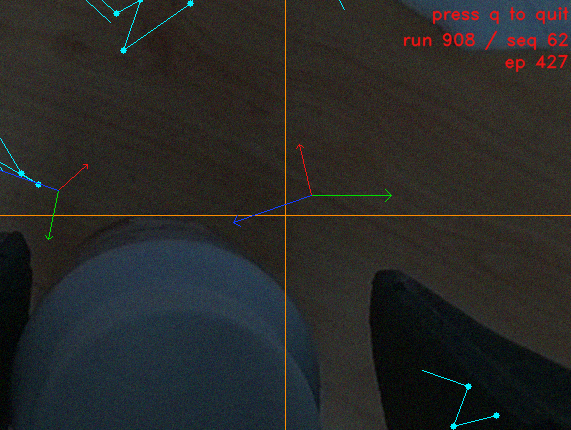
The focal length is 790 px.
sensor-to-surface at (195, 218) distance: 0.19 m
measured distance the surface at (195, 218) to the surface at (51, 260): 0.04 m
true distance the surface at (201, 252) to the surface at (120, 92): 0.08 m
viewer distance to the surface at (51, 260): 0.18 m
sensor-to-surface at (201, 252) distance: 0.12 m
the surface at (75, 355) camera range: 0.10 m
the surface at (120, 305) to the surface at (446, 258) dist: 0.12 m
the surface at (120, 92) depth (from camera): 0.18 m
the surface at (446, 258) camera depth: 0.20 m
